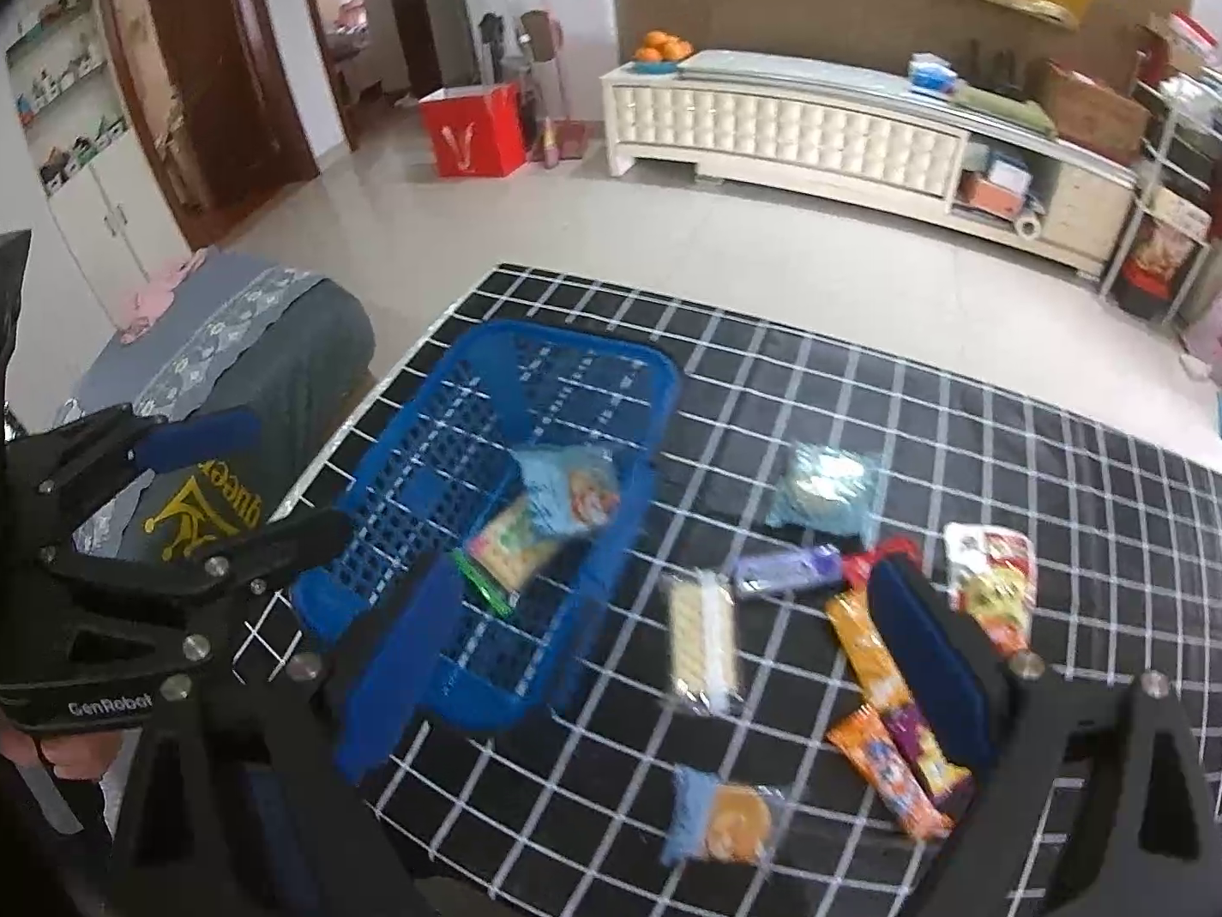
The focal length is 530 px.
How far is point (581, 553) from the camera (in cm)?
39.6
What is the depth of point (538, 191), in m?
1.728
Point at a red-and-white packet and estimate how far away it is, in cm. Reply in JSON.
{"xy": [991, 583], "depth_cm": 33.3}
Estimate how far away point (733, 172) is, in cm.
156.9
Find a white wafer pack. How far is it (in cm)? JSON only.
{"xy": [701, 641], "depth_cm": 33.2}
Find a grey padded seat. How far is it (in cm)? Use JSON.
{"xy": [260, 358], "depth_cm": 61.0}
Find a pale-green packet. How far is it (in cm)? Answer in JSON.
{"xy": [822, 485], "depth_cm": 38.5}
